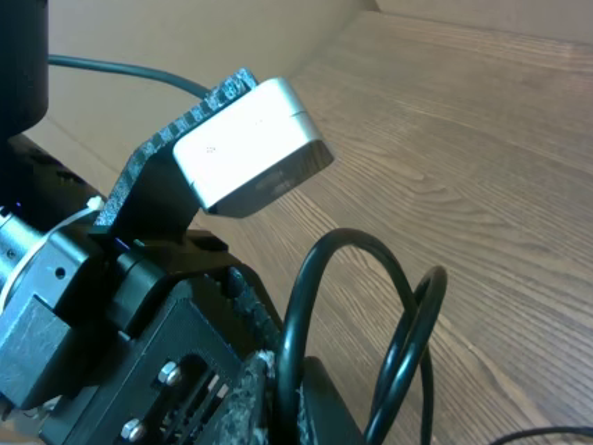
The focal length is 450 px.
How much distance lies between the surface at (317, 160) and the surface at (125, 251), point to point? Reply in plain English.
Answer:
Straight-line distance, the surface at (317, 160) to the surface at (125, 251): 68 millimetres.
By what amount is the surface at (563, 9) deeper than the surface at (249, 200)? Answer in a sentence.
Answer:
The surface at (563, 9) sits deeper in the scene than the surface at (249, 200), by 397 millimetres.
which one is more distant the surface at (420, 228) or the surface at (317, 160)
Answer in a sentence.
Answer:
From the camera's viewpoint, the farther of the surface at (420, 228) and the surface at (317, 160) is the surface at (420, 228).
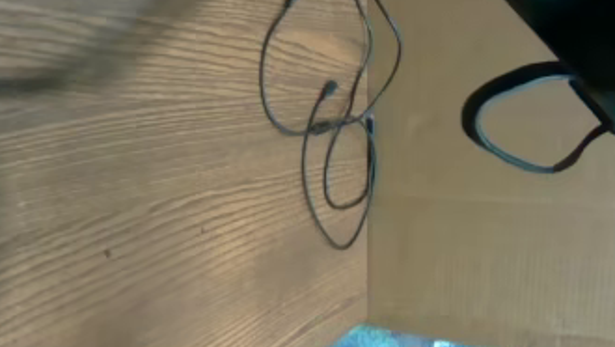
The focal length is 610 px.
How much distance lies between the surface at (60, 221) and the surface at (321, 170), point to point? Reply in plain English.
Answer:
Straight-line distance, the surface at (60, 221) to the surface at (321, 170): 436 millimetres.
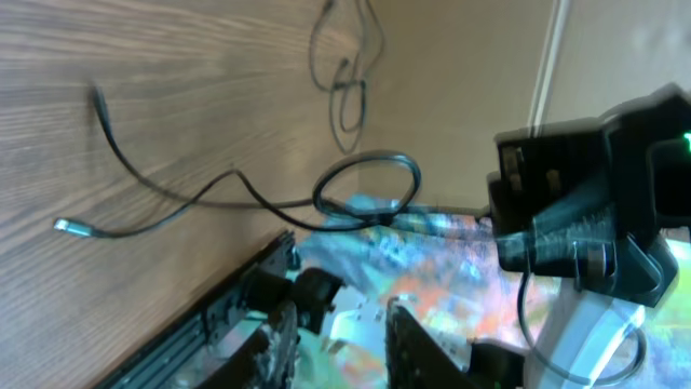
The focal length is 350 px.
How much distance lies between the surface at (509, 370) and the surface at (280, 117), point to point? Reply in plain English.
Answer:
Straight-line distance, the surface at (509, 370) to the surface at (280, 117): 507 millimetres.
